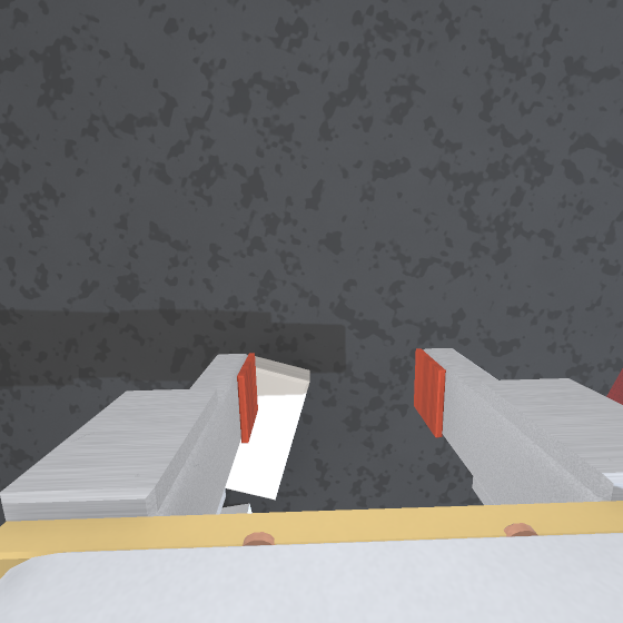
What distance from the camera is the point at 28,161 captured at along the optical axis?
0.139 m

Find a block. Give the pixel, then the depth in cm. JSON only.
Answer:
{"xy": [270, 428], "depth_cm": 14.5}

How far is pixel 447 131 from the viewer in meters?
0.139

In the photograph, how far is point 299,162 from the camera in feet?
0.460

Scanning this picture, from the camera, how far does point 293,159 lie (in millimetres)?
140

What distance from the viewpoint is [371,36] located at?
13.2 centimetres

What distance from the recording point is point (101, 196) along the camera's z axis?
5.59 inches

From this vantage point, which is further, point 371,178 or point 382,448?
point 382,448

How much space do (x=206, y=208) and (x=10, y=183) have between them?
8.3 centimetres

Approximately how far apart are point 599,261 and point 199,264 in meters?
0.180

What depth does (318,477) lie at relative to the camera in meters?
0.168

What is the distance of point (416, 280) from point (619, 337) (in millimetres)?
101

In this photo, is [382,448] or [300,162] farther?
[382,448]

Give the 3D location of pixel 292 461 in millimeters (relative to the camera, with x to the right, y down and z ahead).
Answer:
(-10, 75, 166)

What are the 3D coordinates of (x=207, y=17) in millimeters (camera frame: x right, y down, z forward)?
(-41, -116, 130)

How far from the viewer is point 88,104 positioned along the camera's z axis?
0.135 metres

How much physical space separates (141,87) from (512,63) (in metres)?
0.151
